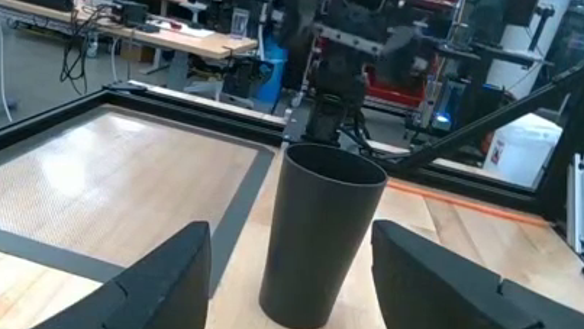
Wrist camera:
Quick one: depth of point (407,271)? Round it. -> 9 cm, roughly.
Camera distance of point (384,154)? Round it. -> Close to 79 cm.
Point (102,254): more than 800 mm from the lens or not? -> No.
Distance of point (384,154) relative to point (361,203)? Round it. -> About 47 cm, straight-line.
